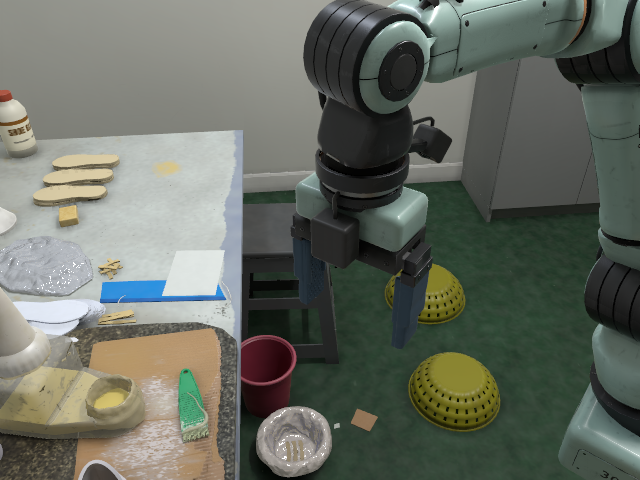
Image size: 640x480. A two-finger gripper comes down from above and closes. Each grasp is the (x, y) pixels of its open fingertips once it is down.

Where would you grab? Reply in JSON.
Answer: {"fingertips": [[56, 220], [83, 216]]}

